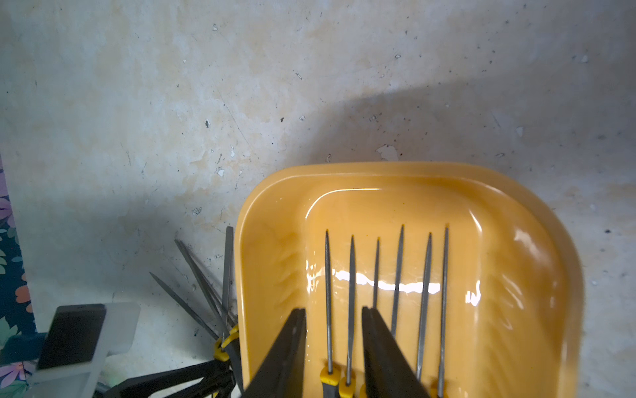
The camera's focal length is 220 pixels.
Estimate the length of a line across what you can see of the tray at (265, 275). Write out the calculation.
Real size: about 16.4 cm
Edges: (235, 279), (582, 279)
Size in the image = 582 - 235 = 347 px
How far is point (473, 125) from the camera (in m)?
0.146
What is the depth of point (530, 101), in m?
0.135
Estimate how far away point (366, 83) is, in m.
0.165
